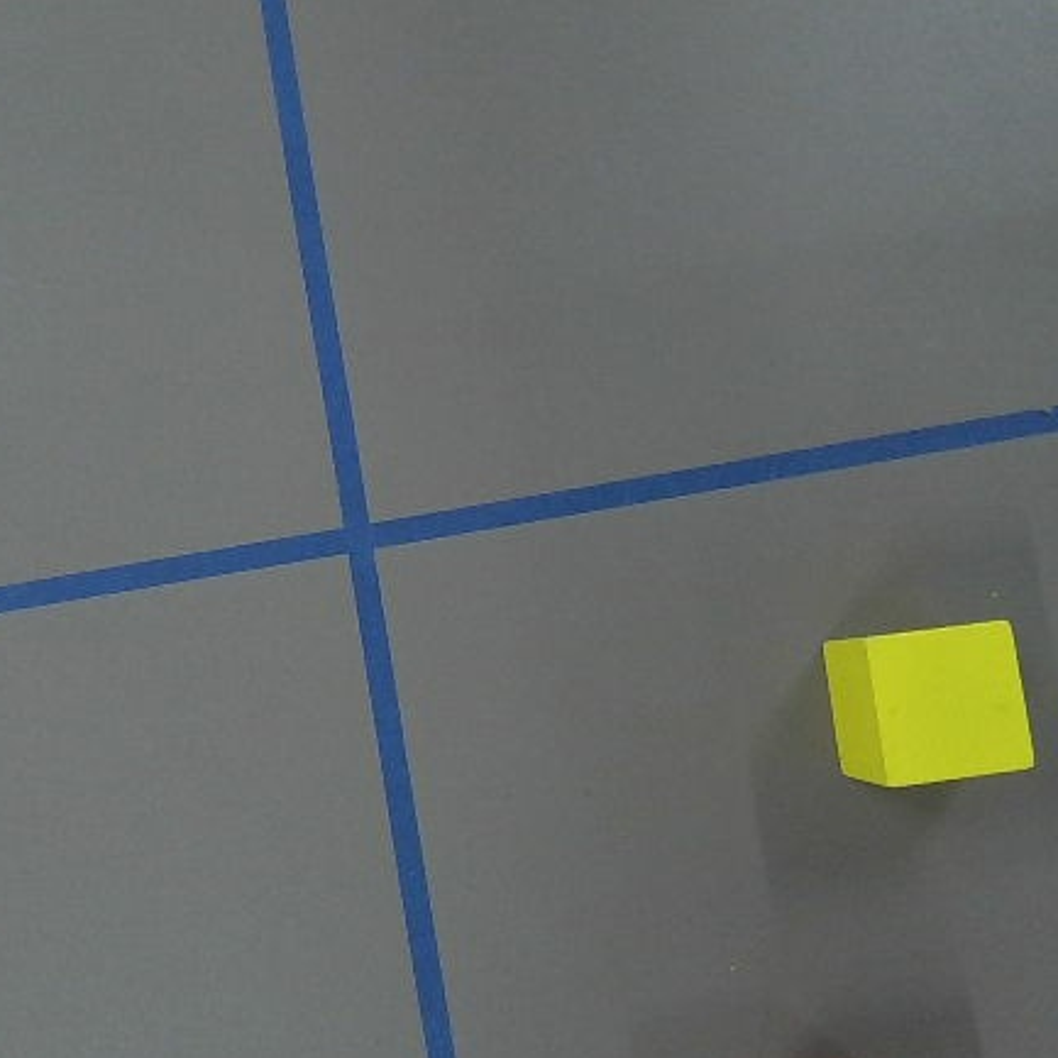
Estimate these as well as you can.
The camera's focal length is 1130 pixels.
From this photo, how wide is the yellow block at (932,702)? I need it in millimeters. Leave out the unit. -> 65
